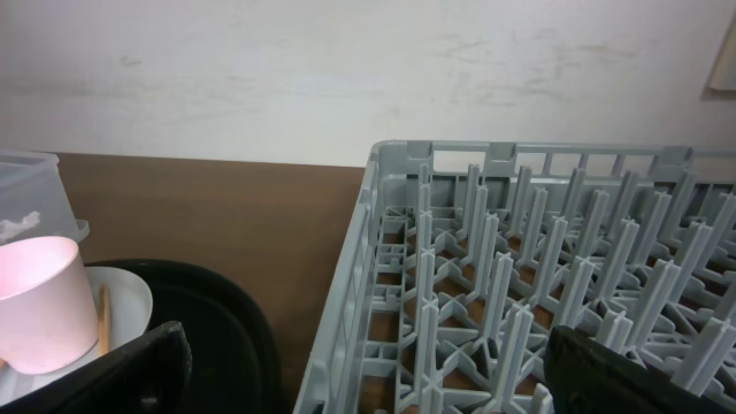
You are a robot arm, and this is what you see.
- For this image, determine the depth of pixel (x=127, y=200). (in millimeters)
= 559
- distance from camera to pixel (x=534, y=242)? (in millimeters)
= 394
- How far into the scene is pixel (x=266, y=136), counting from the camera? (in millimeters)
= 653
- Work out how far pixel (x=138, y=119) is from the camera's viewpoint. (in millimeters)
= 685
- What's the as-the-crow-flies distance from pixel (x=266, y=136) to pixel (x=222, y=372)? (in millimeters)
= 448
